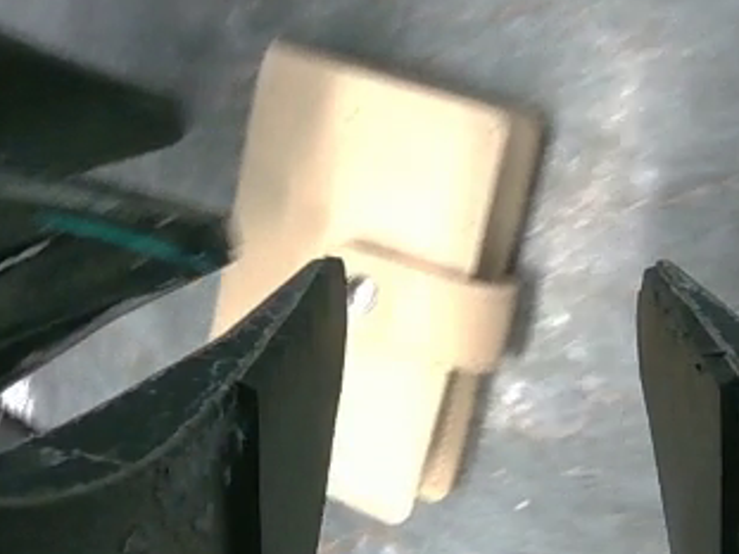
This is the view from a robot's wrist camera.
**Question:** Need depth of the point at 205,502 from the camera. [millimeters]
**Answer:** 86

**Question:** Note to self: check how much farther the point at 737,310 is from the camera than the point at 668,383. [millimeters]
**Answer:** 78

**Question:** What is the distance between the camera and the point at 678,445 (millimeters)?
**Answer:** 119

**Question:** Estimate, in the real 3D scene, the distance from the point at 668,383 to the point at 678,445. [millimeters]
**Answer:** 10

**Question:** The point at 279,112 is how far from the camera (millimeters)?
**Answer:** 244

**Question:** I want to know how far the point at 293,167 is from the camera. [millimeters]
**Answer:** 243

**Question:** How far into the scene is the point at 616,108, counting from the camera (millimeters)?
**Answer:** 211

